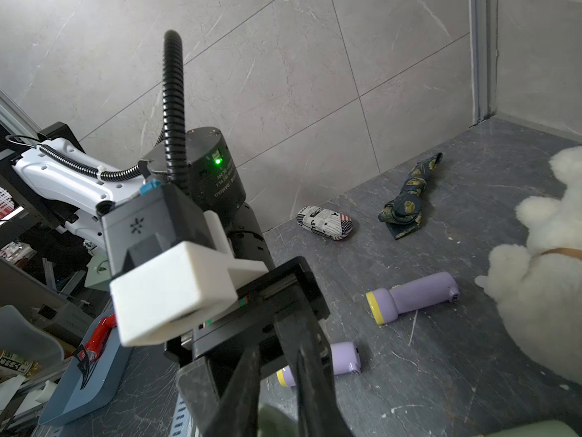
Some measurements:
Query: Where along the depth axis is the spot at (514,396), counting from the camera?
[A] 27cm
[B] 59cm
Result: A
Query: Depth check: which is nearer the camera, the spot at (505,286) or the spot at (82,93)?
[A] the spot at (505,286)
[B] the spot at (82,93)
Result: A
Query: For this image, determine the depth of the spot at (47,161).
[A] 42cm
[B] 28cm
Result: B
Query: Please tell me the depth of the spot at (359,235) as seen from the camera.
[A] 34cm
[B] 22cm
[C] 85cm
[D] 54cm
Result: D
